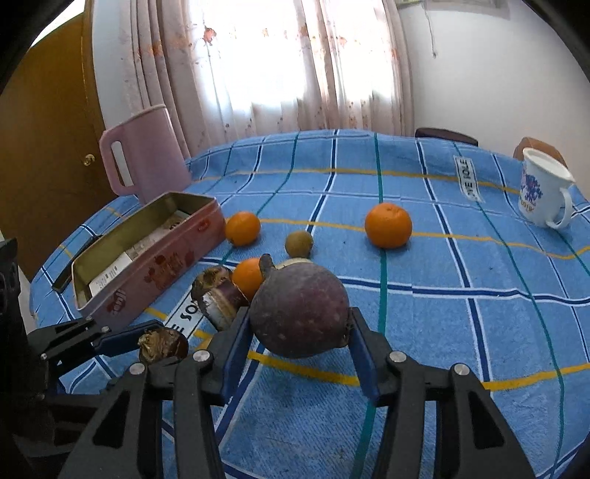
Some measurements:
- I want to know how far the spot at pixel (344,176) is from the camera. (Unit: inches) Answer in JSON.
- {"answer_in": 13.6}
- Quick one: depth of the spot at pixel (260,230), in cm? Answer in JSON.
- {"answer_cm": 26.1}
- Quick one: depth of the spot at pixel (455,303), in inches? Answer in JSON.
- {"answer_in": 5.5}
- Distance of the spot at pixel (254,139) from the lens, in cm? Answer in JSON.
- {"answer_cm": 45.6}
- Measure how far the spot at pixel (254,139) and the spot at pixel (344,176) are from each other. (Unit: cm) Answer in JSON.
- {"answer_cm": 24.3}
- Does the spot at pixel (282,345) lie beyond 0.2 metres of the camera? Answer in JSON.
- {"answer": false}
